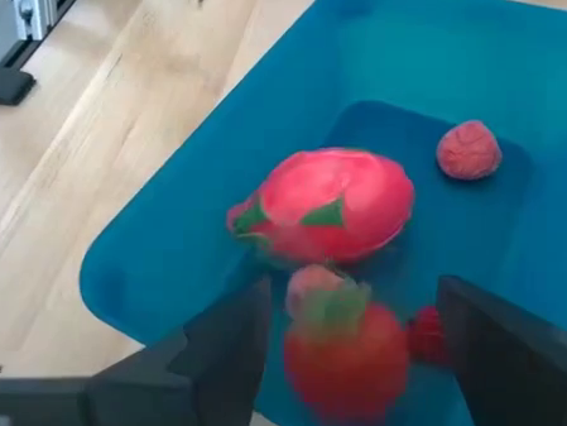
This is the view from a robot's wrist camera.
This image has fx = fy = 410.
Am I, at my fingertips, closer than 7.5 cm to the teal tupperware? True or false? False
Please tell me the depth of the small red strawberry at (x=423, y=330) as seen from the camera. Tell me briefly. 15.3 cm.
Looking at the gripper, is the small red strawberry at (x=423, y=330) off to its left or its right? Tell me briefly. Right for the small red strawberry at (x=423, y=330).
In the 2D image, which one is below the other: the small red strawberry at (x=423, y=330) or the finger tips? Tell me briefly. In the 2D image, the small red strawberry at (x=423, y=330) is below the finger tips.
